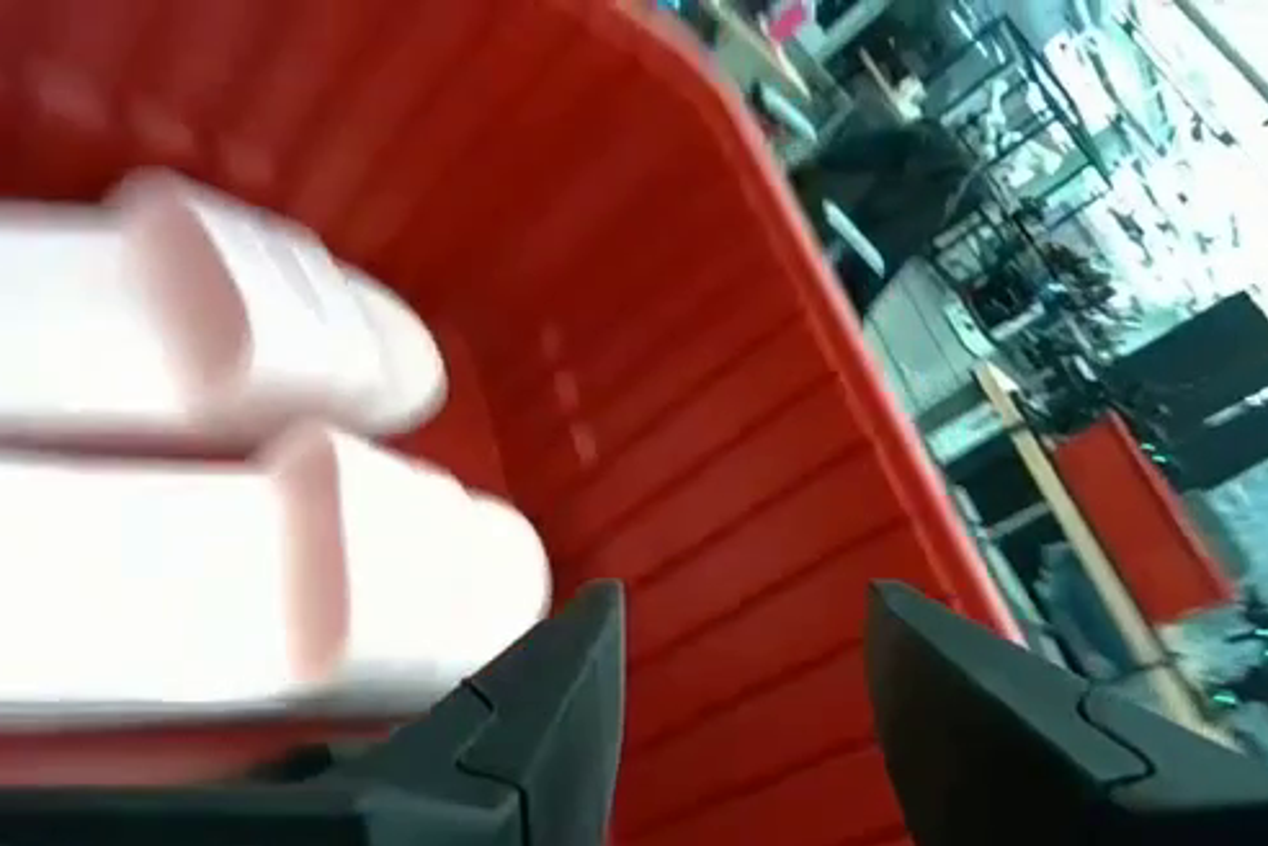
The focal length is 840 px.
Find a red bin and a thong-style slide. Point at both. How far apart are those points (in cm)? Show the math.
Red bin: pixel (506, 143), depth ≈ 38.6 cm
Thong-style slide: pixel (70, 591), depth ≈ 24.5 cm
Offset across the image ≈ 21.5 cm
Depth offset = 38.6 - 24.5 = 14.1 cm
Straight-line distance = sqrt(offset across the image^2 + depth offset^2) = sqrt(21.5^2 + 14.1^2) = 25.7 cm
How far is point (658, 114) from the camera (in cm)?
39.0
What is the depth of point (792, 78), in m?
2.959
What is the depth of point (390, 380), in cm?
36.9
